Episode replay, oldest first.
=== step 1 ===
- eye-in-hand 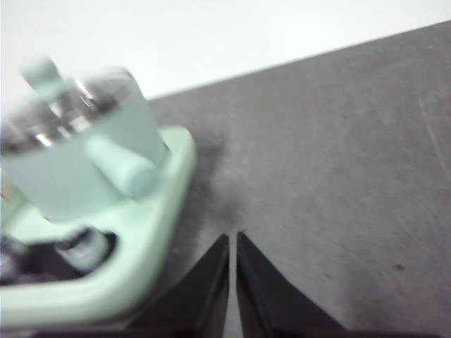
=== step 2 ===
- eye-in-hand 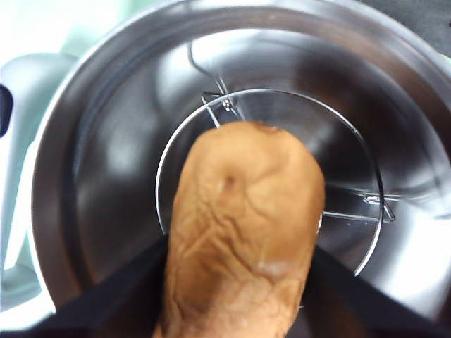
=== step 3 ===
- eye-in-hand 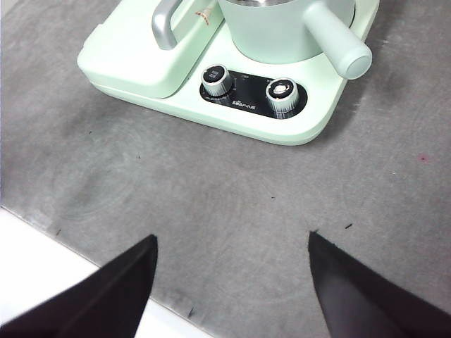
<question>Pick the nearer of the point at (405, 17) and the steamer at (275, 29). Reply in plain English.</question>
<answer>The closer one is the steamer at (275, 29).</answer>
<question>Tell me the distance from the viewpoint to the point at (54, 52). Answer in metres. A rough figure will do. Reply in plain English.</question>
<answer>Around 0.62 meters.</answer>
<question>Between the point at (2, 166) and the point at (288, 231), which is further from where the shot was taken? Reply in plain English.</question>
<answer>The point at (2, 166) is farther.</answer>
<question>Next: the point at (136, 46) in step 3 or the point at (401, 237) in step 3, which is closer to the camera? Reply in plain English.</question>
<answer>the point at (401, 237) in step 3</answer>
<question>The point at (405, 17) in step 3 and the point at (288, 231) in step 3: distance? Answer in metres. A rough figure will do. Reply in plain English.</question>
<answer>Roughly 0.33 meters.</answer>
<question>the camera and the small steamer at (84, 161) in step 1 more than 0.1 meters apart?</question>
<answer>yep</answer>
